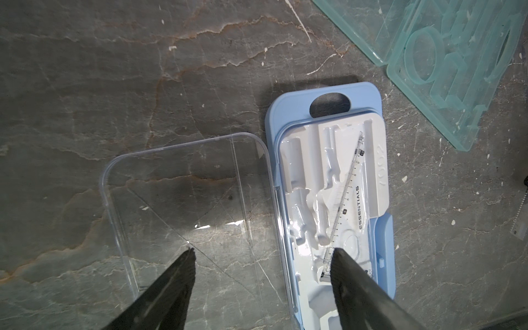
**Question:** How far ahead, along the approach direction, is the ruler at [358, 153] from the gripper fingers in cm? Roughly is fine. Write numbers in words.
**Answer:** seven centimetres

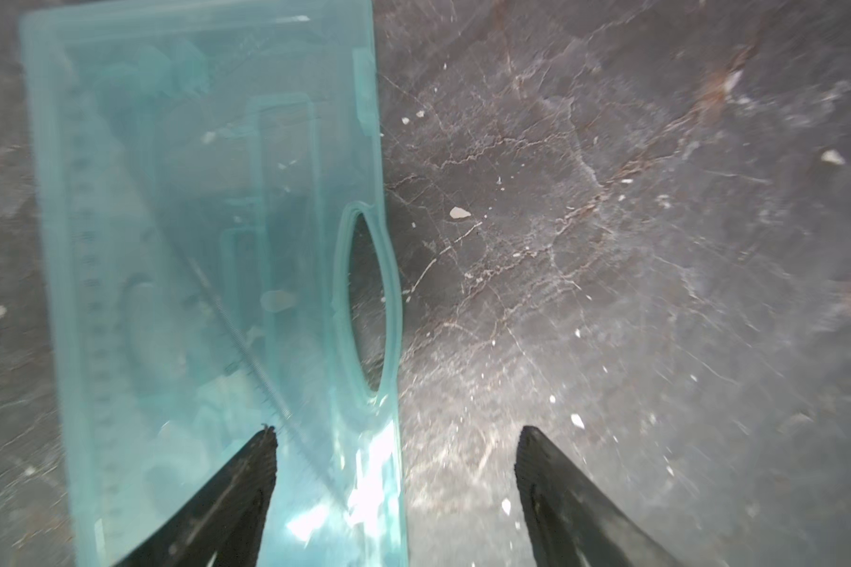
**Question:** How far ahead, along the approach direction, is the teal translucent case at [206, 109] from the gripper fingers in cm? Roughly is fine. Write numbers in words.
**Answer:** ten centimetres

